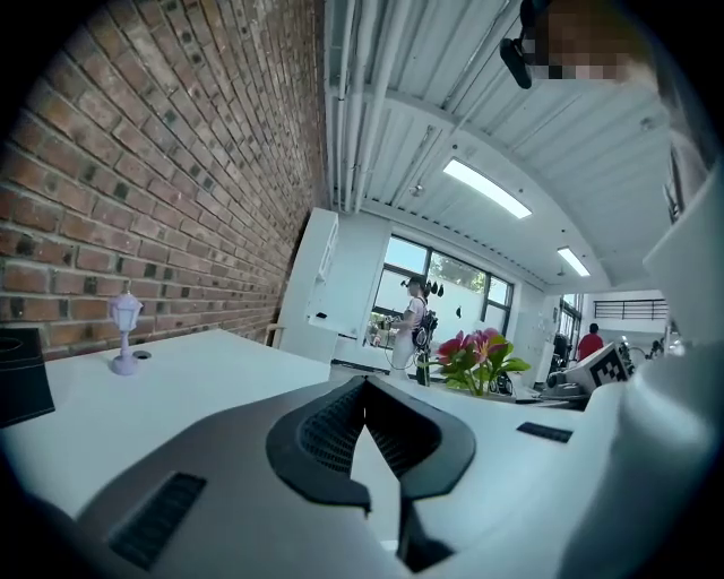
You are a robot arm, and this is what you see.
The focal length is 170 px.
**Which object lies further away from the lens, the spot at pixel (476, 313) or the spot at pixel (327, 307)?**
I'd go with the spot at pixel (476, 313).

**Checking: how far is the spot at pixel (363, 331) from my camera right now? Roughly is fine.**
I'd say 2.8 m.

**Looking at this photo, is the spot at pixel (289, 252) or the spot at pixel (394, 164) farther from where the picture was taken?**
Probably the spot at pixel (394, 164).

